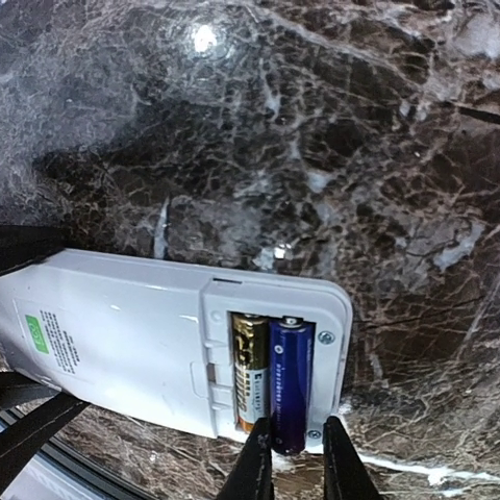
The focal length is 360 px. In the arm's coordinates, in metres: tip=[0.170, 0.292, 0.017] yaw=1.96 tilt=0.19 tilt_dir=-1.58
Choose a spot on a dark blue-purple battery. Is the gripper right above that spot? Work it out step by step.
Dark blue-purple battery: at (292, 335)
Going straight down, the gripper lands at: (306, 398)
Offset right in the image ~ -0.001 m
Offset up in the image ~ 0.034 m
Image right, in the arm's axes = (cos(yaw), sin(yaw)) = (cos(1.96), sin(1.96)) = (-0.379, 0.925)
Image up, in the arm's axes = (-sin(yaw), cos(yaw)) = (-0.925, -0.379)
Move = offset right * image right + offset up * image up = -0.001 * (-0.379, 0.925) + 0.034 * (-0.925, -0.379) = (-0.031, -0.014) m
New position = tip + move = (0.170, 0.292) + (-0.031, -0.014) = (0.139, 0.278) m
Length of the move = sqrt((-0.031)**2 + (-0.014)**2) = 0.034 m
Lined up (within 0.02 m)? 0.034 >= 0.02, so no
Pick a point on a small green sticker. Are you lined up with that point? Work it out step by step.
Small green sticker: at (34, 328)
Going straight down, the gripper lands at: (306, 398)
Offset right in the image ~ -0.091 m
Offset up in the image ~ 0.023 m
Image right, in the arm's axes = (cos(yaw), sin(yaw)) = (cos(1.96), sin(1.96)) = (-0.379, 0.925)
Image up, in the arm's axes = (-sin(yaw), cos(yaw)) = (-0.925, -0.379)
Move = offset right * image right + offset up * image up = -0.091 * (-0.379, 0.925) + 0.023 * (-0.925, -0.379) = (0.013, -0.093) m
New position = tip + move = (0.170, 0.292) + (0.013, -0.093) = (0.183, 0.199) m
Length of the move = sqrt(0.013**2 + (-0.093)**2) = 0.094 m
Lined up (within 0.02 m)? 0.094 >= 0.02, so no
